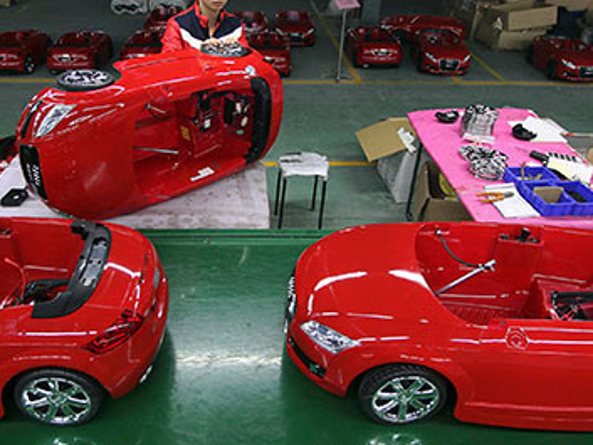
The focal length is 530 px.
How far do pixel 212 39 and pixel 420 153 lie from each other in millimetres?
3036

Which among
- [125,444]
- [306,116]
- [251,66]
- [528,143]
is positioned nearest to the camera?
[125,444]

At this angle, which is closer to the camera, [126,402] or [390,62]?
[126,402]

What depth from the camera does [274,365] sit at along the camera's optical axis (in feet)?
10.6

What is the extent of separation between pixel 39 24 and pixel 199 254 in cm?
1270

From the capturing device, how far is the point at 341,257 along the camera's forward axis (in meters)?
3.15

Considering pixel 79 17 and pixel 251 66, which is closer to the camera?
pixel 251 66

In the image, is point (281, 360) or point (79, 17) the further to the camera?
point (79, 17)

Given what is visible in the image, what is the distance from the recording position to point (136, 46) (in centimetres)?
992

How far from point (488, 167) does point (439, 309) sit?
2.80 m

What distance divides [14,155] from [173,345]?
3927mm

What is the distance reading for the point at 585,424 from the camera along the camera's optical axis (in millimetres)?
2917

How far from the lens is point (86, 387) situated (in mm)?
2521

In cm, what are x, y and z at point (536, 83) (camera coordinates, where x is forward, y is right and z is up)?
(1158, 480, 285)

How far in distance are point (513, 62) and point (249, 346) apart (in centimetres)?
1156

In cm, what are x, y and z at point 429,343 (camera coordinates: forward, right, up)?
(267, 62, -58)

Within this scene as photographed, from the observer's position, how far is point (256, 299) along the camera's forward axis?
372 cm

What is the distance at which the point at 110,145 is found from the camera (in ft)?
12.1

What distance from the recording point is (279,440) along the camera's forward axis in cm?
281

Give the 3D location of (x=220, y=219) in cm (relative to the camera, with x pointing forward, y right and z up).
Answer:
(450, -67, 3)

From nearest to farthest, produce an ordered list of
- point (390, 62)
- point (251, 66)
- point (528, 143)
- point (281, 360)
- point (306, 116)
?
point (281, 360), point (251, 66), point (528, 143), point (306, 116), point (390, 62)

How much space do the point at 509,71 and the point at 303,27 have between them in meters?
4.59

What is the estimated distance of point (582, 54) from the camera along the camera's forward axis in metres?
11.5
